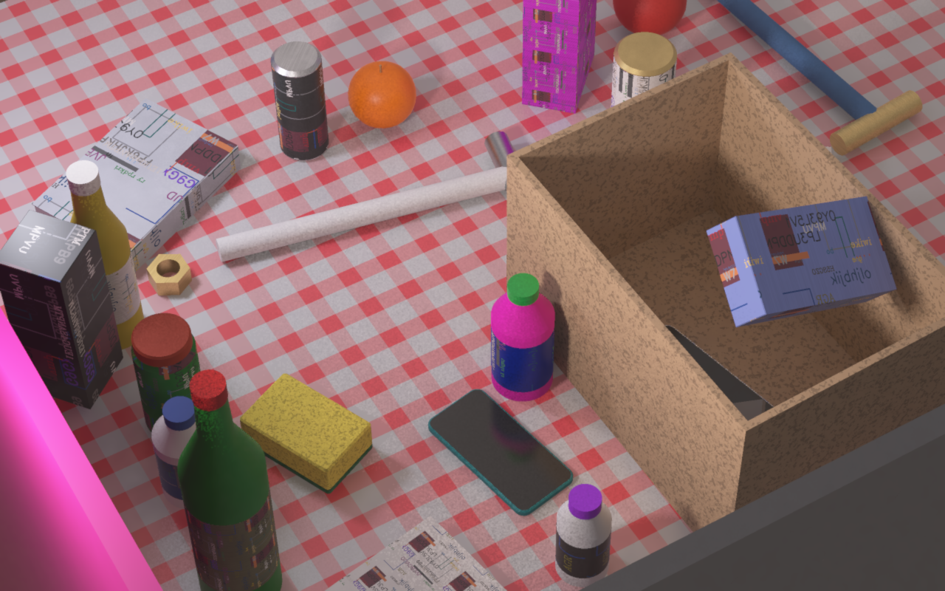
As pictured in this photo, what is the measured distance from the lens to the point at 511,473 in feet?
6.905

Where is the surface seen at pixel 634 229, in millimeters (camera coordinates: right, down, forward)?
(167, -68, 2271)

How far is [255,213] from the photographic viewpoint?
7.649 feet

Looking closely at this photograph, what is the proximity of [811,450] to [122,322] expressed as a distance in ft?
2.279

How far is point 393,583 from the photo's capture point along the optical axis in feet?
6.551

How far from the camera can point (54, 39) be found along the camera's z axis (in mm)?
2505

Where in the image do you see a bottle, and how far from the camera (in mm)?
(227, 496), 1871 mm

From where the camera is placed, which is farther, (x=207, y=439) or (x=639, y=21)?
(x=639, y=21)

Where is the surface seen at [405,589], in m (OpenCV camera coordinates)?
(-0.060, 0.265, 1.993)

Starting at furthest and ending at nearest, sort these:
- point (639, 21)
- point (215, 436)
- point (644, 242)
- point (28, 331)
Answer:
1. point (639, 21)
2. point (644, 242)
3. point (28, 331)
4. point (215, 436)

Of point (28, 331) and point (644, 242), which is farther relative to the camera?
point (644, 242)

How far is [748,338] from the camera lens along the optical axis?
2213 millimetres

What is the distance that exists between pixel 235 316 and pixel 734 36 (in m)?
0.672

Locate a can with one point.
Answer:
(300, 100)

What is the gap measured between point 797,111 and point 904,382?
0.525 m

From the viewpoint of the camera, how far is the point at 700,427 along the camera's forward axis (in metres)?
1.952

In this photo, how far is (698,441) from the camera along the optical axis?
1968mm

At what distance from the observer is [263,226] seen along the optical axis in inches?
91.34

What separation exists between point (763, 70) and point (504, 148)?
323 millimetres
